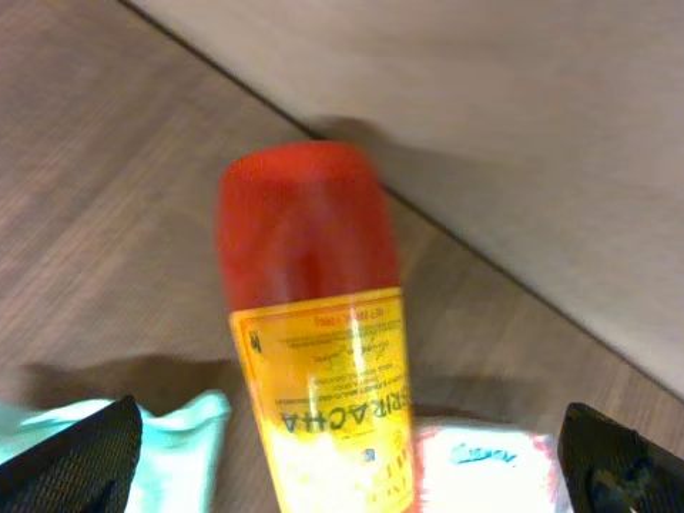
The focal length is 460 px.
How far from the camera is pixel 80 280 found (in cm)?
17.8

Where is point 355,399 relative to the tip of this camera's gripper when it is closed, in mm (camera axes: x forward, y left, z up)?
(46, -3, -9)

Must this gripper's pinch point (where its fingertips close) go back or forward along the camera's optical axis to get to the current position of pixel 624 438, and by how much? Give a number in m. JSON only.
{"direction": "back", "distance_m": 0.021}

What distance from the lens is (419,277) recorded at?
213mm

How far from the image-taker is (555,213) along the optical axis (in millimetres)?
170

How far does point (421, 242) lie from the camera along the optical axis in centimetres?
21.7

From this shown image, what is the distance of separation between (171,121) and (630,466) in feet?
0.647

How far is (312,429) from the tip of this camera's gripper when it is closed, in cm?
5.0

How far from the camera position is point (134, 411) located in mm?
93

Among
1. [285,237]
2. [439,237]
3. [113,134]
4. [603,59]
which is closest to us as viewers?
[603,59]

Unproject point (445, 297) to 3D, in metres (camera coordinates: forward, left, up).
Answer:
(0.214, -0.048, -0.019)

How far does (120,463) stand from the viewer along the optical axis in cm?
8.8

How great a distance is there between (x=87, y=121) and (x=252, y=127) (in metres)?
0.067

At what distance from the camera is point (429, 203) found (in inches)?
8.17

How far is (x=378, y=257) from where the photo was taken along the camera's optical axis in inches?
5.98

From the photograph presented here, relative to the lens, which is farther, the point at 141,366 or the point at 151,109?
the point at 151,109

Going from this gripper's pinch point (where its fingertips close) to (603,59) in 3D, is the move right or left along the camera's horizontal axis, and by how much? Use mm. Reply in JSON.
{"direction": "right", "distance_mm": 62}

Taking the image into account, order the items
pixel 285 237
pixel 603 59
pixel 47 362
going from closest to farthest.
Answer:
pixel 603 59 → pixel 285 237 → pixel 47 362

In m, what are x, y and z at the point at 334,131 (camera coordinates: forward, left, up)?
(0.203, 0.003, 0.055)

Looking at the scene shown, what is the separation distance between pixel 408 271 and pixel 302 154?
3.34 inches

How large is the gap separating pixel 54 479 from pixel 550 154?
0.151 m

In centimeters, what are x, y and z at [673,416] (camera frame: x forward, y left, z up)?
(23.2, -17.1, -8.3)

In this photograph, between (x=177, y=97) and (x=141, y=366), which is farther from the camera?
(x=177, y=97)

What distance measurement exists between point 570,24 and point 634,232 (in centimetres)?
7.9

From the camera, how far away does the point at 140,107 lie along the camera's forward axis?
7.77 inches

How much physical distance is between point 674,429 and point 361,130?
8.60 inches

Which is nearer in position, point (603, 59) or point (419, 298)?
point (603, 59)
